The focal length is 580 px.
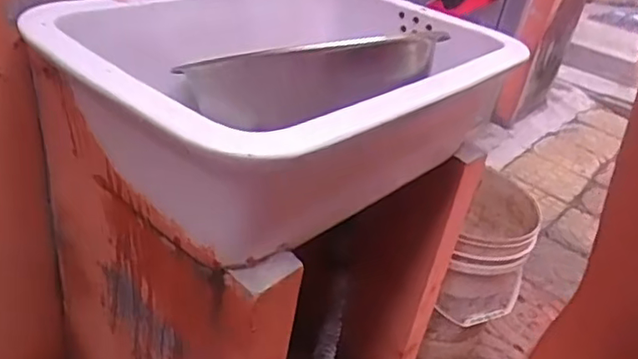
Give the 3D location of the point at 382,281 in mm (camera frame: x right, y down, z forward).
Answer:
(112, 183, 1056)

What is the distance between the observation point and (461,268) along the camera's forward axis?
3.581 feet

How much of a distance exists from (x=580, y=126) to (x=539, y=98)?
0.220 metres

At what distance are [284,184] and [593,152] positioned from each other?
2005 millimetres

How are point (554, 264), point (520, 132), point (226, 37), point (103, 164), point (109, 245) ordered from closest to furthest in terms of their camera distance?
1. point (103, 164)
2. point (109, 245)
3. point (226, 37)
4. point (554, 264)
5. point (520, 132)

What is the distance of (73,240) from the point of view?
2.603 ft

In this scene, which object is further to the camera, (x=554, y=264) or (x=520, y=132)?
(x=520, y=132)

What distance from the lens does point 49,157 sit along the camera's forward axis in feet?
2.455

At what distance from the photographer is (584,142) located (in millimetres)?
2294

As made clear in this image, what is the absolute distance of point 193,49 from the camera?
2.756ft

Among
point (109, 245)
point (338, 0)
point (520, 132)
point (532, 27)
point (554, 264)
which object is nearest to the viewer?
point (109, 245)

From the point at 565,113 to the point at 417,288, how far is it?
1.696 meters

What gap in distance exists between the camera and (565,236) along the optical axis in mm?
1789

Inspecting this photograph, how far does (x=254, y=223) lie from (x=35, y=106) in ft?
1.140

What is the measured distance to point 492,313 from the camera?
47.27 inches

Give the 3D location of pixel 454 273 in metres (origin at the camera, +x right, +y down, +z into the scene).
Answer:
(0.256, 0.178, 1.130)

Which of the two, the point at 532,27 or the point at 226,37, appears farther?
the point at 532,27

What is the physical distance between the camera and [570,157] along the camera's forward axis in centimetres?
220.9

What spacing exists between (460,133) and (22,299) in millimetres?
710

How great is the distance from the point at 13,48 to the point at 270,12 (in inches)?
14.40

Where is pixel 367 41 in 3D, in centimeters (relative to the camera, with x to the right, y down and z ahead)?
(4.6, -13.4, 57.1)

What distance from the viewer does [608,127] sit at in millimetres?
2483
